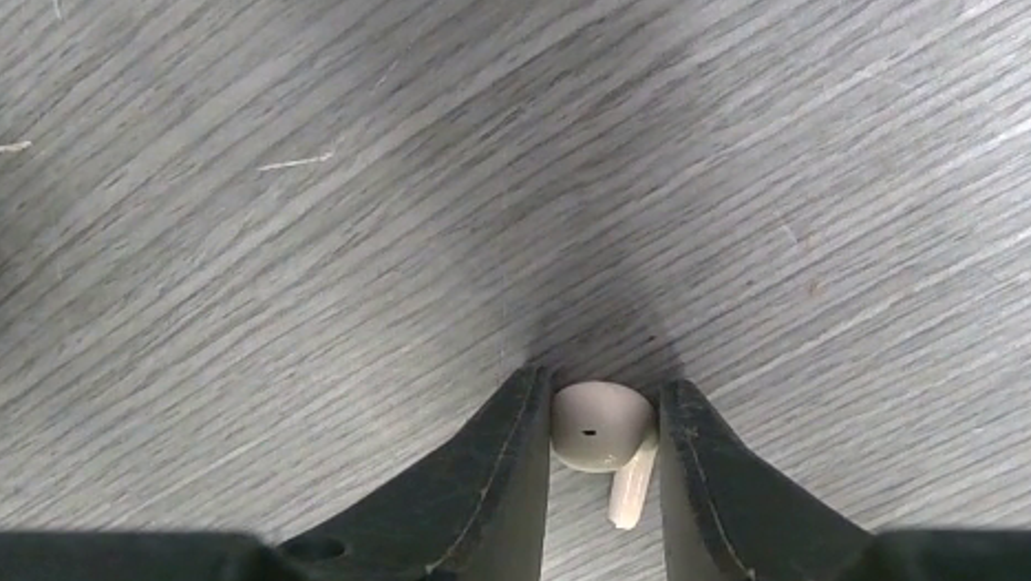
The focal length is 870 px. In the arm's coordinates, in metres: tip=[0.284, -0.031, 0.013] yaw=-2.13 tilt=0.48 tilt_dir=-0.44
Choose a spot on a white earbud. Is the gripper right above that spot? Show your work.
White earbud: pixel (601, 423)
Where the gripper would land: (600, 403)
Offset right in the picture ≈ 0.001 m
Offset up in the picture ≈ -0.001 m
Picture right, in the arm's axes = (cos(yaw), sin(yaw)) = (cos(-2.13), sin(-2.13)) = (-0.531, -0.848)
Picture up, in the arm's axes = (-sin(yaw), cos(yaw)) = (0.848, -0.531)
Move = offset right × picture right + offset up × picture up = 0.001 × (-0.531, -0.848) + (-0.001) × (0.848, -0.531) = (-0.001, 0.000) m
Goal = tip + move = (0.284, -0.031) + (-0.001, 0.000) = (0.283, -0.031) m
Length of the move = √((-0.001)² + 0.000²) = 0.001 m
Lined up (within 0.02 m)? 0.001 < 0.02, so yes
